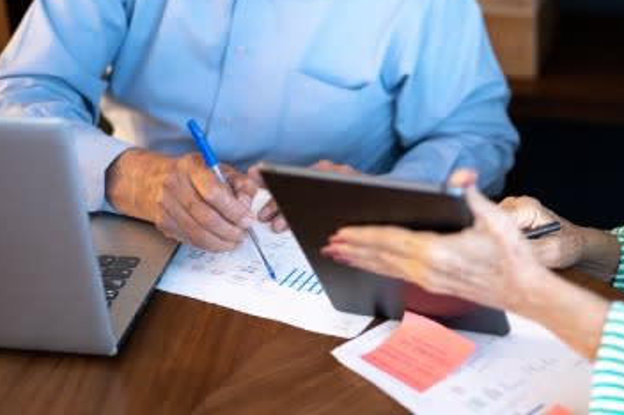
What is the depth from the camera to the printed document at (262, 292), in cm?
148.6
